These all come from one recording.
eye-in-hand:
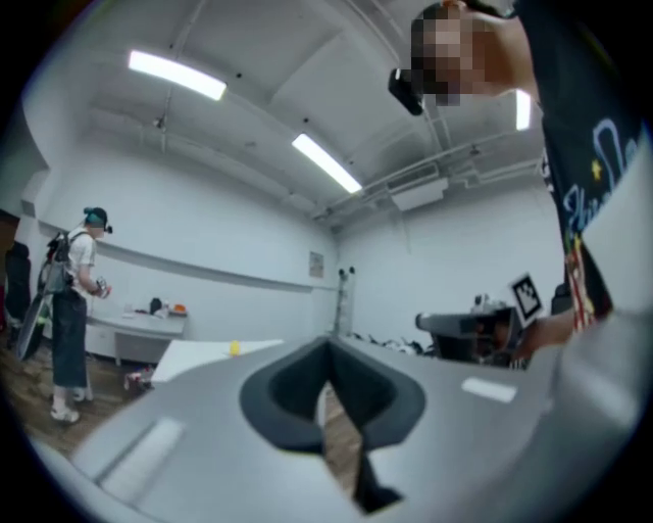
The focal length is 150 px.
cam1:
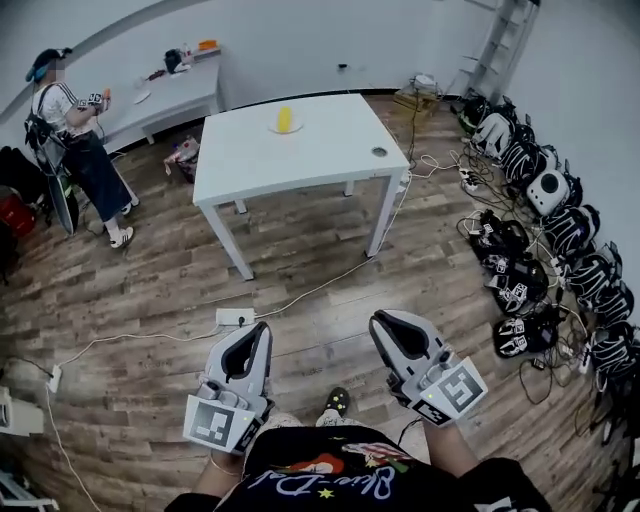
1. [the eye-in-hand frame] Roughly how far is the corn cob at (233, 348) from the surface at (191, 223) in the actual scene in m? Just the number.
2.00
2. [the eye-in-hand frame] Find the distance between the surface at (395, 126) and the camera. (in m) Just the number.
1.72
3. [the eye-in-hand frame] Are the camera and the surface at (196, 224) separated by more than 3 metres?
Nope.
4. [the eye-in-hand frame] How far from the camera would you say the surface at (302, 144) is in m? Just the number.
1.56
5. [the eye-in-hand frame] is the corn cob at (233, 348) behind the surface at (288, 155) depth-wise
Nope.
